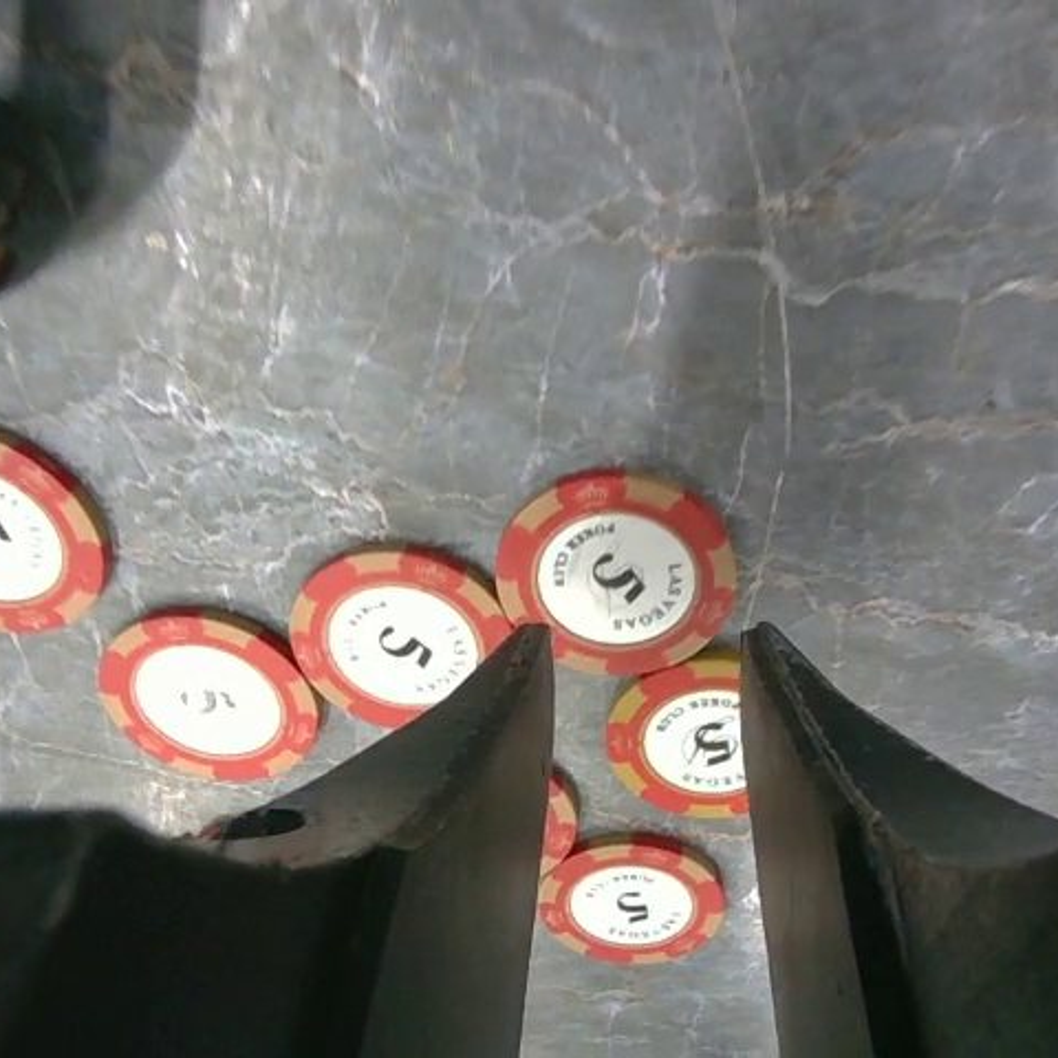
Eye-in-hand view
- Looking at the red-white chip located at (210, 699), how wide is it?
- Best guess: 1.6 inches.
